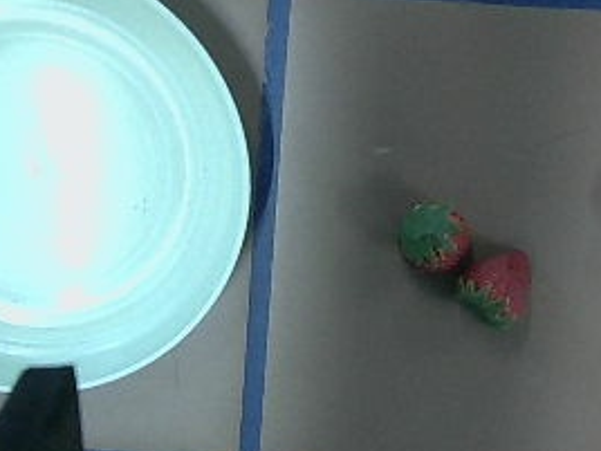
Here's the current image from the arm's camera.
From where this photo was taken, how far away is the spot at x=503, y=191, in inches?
~18.4 inches
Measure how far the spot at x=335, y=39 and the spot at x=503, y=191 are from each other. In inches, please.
~4.0 inches
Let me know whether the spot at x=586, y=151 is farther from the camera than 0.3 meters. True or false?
true
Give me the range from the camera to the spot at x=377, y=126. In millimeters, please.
~461 millimeters
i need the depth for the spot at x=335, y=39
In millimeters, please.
~449 millimeters
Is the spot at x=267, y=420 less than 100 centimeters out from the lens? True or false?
true
